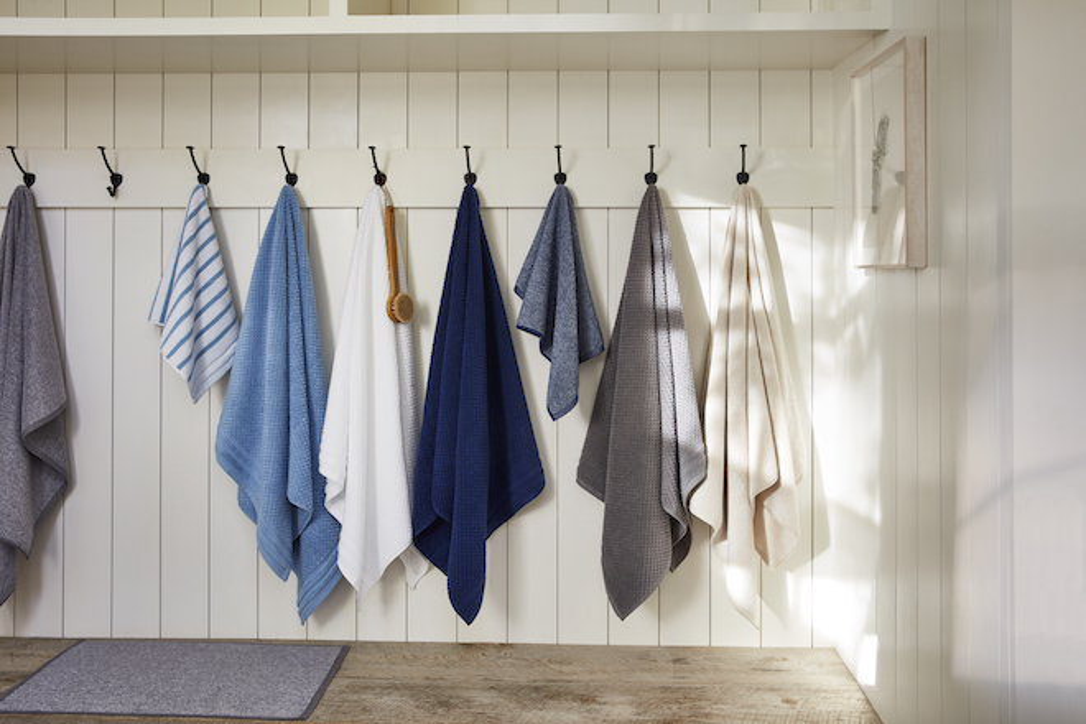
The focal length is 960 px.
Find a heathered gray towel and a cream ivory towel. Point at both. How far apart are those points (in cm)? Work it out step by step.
Heathered gray towel: pixel (644, 425), depth ~ 202.5 cm
Cream ivory towel: pixel (749, 418), depth ~ 203.6 cm
Offset across the image ~ 22.6 cm
Depth offset = 203.6 - 202.5 = 1.1 cm
Total distance = sqrt(offset across the image**2 + depth offset**2) = sqrt(22.6**2 + 1.1**2) = 22.6 cm
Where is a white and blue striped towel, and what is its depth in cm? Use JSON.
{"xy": [196, 303], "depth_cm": 214.9}
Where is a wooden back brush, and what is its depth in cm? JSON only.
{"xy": [395, 297], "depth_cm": 209.6}
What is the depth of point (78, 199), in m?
2.217
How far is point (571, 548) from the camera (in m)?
2.213
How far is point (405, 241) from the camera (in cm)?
220.5
